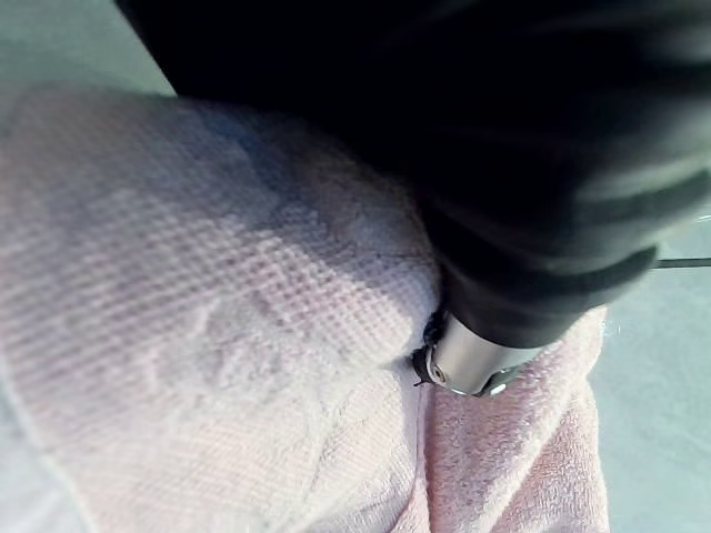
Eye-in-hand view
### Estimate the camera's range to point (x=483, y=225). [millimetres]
61mm

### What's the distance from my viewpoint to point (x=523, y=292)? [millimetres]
62mm

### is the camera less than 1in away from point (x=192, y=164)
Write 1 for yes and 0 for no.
0

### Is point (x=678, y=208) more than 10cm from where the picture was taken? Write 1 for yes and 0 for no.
0

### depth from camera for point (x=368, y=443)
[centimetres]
9.0cm

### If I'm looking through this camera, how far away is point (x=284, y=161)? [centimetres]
6.8cm

